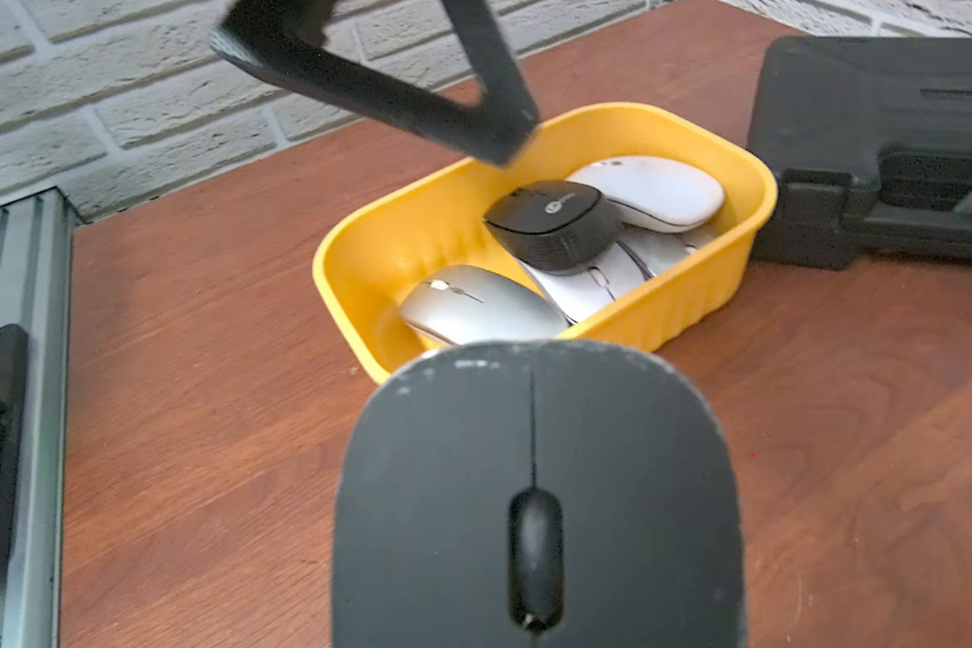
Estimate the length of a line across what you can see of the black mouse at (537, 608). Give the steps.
Actual size ~ 5.1 cm
Edge pixels: (332, 607), (744, 611)
Size in the image = sqrt((744 - 332)**2 + (611 - 607)**2) = 412 px
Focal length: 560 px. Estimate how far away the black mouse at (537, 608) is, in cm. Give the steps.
Depth = focal length * actual size / size in the image = 560 * 5.1 / 412 = 6.9 cm
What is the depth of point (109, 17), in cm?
49.9
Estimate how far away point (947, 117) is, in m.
0.33
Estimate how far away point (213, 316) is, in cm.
38.3
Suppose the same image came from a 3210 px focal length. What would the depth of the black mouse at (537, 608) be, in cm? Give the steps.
Depth = focal length * actual size / size in the image = 3210 * 5.1 / 412 = 39.7 cm
